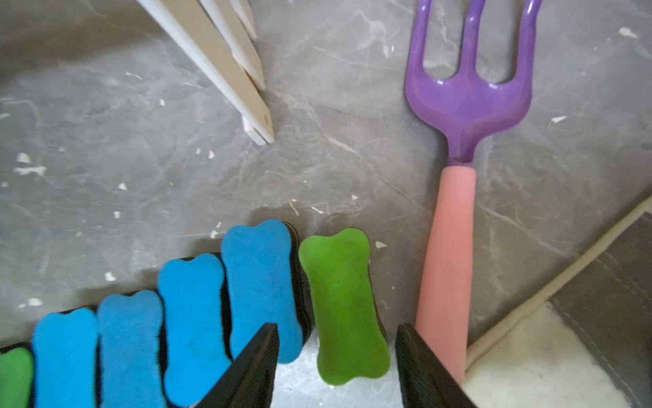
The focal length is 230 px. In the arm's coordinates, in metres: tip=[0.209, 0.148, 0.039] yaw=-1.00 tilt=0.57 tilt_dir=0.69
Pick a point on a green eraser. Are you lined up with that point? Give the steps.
Green eraser: at (333, 258)
Where the gripper would land: (337, 316)
Offset right in the picture ≈ -0.002 m
Offset up in the picture ≈ 0.027 m
Picture right, in the arm's axes = (cos(yaw), sin(yaw)) = (cos(-1.00), sin(-1.00)) = (0.540, -0.841)
Picture up, in the arm's axes = (-sin(yaw), cos(yaw)) = (0.841, 0.540)
Move = offset right × picture right + offset up × picture up = -0.002 × (0.540, -0.841) + 0.027 × (0.841, 0.540) = (0.022, 0.016) m
New position = tip + move = (0.209, 0.148) + (0.022, 0.016) = (0.231, 0.164) m
Length of the move = √(0.022² + 0.016²) = 0.027 m
Lined up (within 0.02 m)? 0.027 ≥ 0.02, so no
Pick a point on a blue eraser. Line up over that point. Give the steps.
Blue eraser: at (130, 316)
Where the gripper would land: (337, 316)
Offset right in the picture ≈ -0.116 m
Offset up in the picture ≈ -0.004 m
Picture right, in the arm's axes = (cos(yaw), sin(yaw)) = (cos(-1.00), sin(-1.00)) = (0.540, -0.841)
Picture up, in the arm's axes = (-sin(yaw), cos(yaw)) = (0.841, 0.540)
Move = offset right × picture right + offset up × picture up = -0.116 × (0.540, -0.841) + (-0.004) × (0.841, 0.540) = (-0.066, 0.095) m
New position = tip + move = (0.209, 0.148) + (-0.066, 0.095) = (0.143, 0.243) m
Length of the move = √((-0.066)² + 0.095²) = 0.116 m
Lined up before the move (within 0.02 m)? 0.116 ≥ 0.02, so no
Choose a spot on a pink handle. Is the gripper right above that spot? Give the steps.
Pink handle: at (445, 295)
Where the gripper would land: (337, 316)
Offset right in the picture ≈ 0.055 m
Offset up in the picture ≈ 0.011 m
Picture right, in the arm's axes = (cos(yaw), sin(yaw)) = (cos(-1.00), sin(-1.00)) = (0.540, -0.841)
Picture up, in the arm's axes = (-sin(yaw), cos(yaw)) = (0.841, 0.540)
Move = offset right × picture right + offset up × picture up = 0.055 × (0.540, -0.841) + 0.011 × (0.841, 0.540) = (0.039, -0.040) m
New position = tip + move = (0.209, 0.148) + (0.039, -0.040) = (0.248, 0.108) m
Length of the move = √(0.039² + (-0.040)²) = 0.056 m
Lined up (within 0.02 m)? 0.056 ≥ 0.02, so no
